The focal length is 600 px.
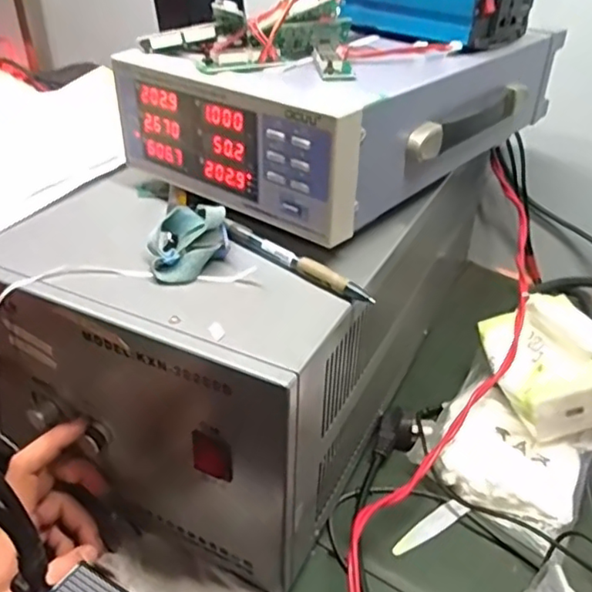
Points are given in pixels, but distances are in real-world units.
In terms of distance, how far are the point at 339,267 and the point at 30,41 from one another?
3.682 ft

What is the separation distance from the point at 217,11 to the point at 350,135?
168mm

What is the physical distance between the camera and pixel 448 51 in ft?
1.564

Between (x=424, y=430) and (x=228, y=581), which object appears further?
(x=424, y=430)

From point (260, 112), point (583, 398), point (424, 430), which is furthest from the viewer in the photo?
point (424, 430)

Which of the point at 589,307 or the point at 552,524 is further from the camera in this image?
the point at 589,307

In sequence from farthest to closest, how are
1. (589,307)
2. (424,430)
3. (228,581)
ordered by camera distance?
(589,307)
(424,430)
(228,581)

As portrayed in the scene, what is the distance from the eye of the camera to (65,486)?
434 millimetres

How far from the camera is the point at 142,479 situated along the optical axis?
45.5 cm

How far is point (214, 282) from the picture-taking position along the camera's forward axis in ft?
1.250

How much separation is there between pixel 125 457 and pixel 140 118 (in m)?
0.259

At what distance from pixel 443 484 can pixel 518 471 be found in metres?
0.061

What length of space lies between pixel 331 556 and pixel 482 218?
1.800 feet

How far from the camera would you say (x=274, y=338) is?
334mm

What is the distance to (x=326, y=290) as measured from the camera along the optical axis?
1.218 ft

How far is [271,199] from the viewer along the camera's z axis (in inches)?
15.74

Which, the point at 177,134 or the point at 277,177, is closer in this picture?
the point at 277,177

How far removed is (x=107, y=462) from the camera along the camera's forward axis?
0.445m

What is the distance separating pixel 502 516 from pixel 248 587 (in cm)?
20.8

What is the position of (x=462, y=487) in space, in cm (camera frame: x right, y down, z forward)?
(13.6, 15.6, 48.6)

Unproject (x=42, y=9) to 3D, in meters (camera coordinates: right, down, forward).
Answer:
(-0.510, -0.575, 1.195)

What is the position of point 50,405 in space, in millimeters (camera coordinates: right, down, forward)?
(-178, 80, 432)

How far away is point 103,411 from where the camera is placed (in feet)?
1.447
